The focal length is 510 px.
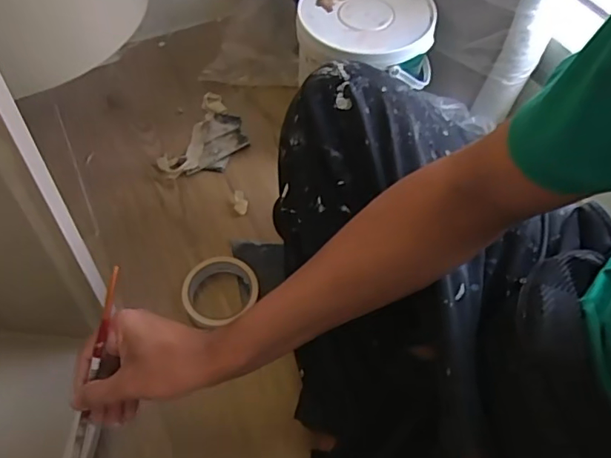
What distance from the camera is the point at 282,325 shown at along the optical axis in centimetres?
41.2

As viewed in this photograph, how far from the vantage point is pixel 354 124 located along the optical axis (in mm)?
528

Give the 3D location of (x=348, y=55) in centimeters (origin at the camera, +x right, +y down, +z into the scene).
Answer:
(5.0, -20.5, 61.0)

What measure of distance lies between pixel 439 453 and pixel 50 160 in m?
0.67

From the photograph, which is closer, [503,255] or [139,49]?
[503,255]

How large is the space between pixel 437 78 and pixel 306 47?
21.9 cm

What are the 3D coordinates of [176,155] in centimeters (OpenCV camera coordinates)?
(-19.9, -11.4, 78.0)

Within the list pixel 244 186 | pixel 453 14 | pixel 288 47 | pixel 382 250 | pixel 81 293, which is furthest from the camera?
pixel 288 47

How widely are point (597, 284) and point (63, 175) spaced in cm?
69.2

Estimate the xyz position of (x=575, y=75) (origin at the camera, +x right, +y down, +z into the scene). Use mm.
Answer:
(152, -87, 302)

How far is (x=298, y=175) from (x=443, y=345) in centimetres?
23.4

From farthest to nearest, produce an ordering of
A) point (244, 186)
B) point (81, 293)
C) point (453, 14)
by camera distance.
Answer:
point (244, 186), point (453, 14), point (81, 293)

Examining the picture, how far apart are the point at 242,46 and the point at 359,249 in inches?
22.56

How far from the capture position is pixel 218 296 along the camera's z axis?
671 mm

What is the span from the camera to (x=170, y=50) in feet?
2.96

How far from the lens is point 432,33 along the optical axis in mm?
644

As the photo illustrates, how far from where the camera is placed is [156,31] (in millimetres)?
956

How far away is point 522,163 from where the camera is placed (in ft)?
1.09

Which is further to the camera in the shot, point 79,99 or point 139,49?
point 139,49

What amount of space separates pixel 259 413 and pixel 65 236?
0.37 m

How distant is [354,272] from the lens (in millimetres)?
411

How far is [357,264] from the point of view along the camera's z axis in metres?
0.41
